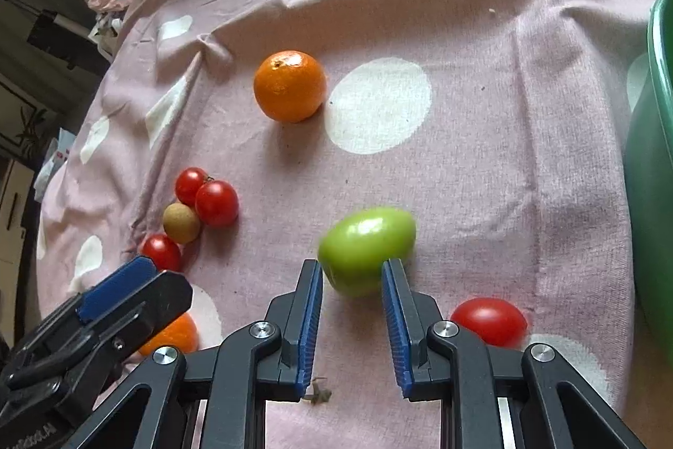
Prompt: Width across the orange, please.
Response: 0.046 metres.

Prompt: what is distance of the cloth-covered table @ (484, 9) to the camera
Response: 0.173 metres.

